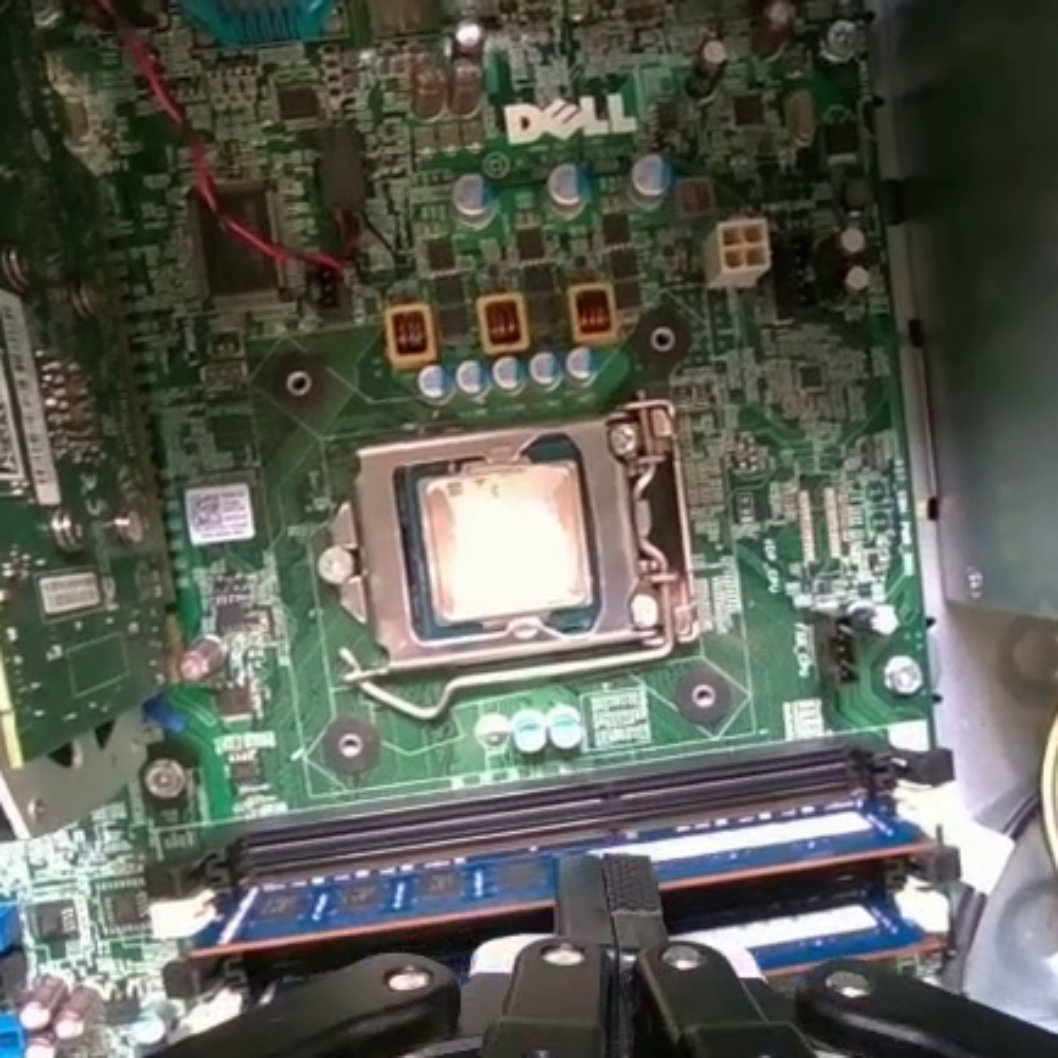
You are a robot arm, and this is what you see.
The real-world width of the CPU socket is close to 5.1 cm.
The true length of the CPU socket, not its pixel size, is 7.2 cm.
As the crow flies, the CPU socket located at (x=491, y=549) to the motherboard located at (x=362, y=413) is 3.8 cm.
From the viewpoint of this photo, the CPU socket is 19.5 cm away.
